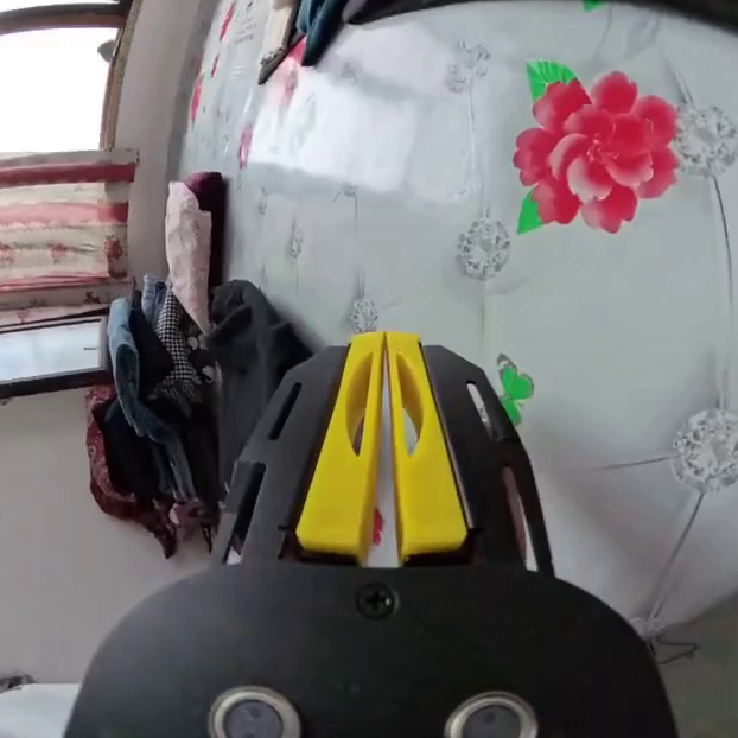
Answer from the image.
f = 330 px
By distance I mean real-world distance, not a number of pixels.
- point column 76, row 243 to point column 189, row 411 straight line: 134.1 centimetres.
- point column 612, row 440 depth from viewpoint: 12.4 centimetres.
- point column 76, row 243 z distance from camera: 127.9 centimetres.
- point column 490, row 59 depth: 12.7 centimetres.
